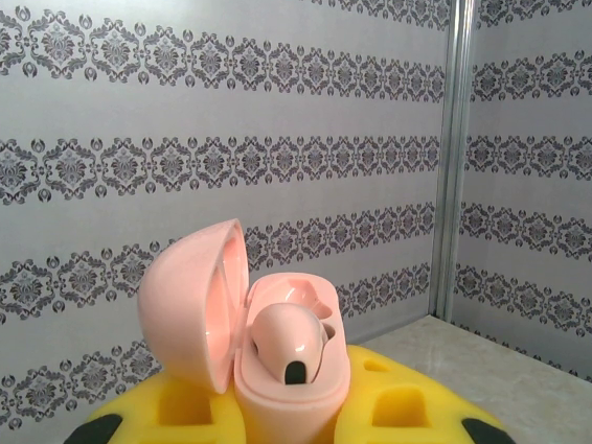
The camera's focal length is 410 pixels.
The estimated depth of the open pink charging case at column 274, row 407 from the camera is 0.06 m.
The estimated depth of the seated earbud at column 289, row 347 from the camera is 0.07 m.
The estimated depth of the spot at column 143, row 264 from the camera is 0.54 m.
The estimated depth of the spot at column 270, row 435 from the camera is 0.06 m.
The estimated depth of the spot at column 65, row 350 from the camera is 0.49 m.
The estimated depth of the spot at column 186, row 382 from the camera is 0.07 m.
